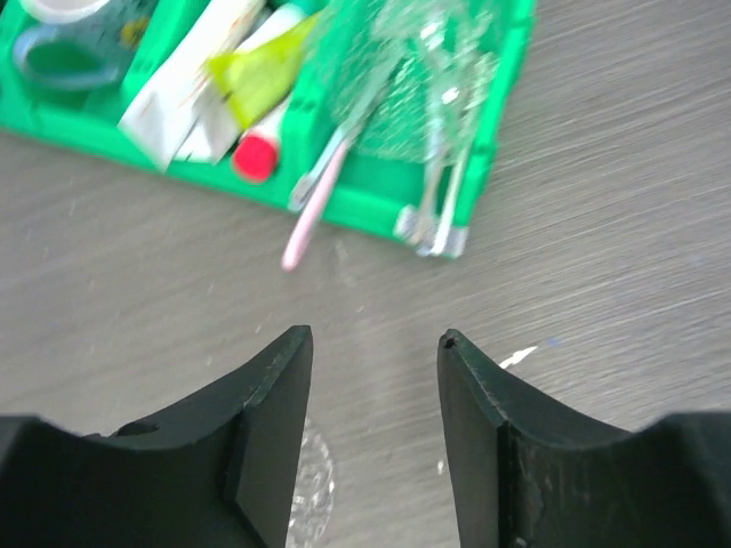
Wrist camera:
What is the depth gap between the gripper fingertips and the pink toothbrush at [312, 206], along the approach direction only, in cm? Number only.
15.3
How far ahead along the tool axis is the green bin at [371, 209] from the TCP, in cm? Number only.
16.8
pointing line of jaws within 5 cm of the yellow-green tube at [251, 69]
No
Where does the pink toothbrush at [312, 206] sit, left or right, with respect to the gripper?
left
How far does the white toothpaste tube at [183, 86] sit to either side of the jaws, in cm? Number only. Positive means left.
+12.7
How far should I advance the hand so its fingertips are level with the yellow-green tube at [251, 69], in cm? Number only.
22.2
